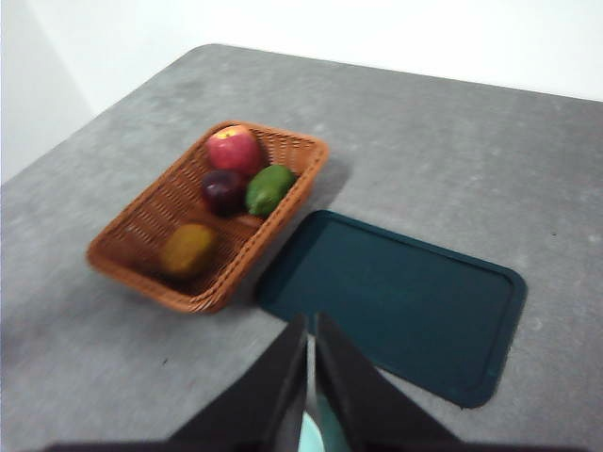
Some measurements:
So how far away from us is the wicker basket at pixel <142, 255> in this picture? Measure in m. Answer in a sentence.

Relative to the camera, the wicker basket at pixel <142, 255> sits at a depth of 0.541 m.

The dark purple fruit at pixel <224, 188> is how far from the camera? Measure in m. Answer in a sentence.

From where the picture was taken, the dark purple fruit at pixel <224, 188> is about 0.533 m away.

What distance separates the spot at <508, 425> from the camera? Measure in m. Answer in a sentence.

Seen from the camera, the spot at <508, 425> lies at a depth of 0.369 m.

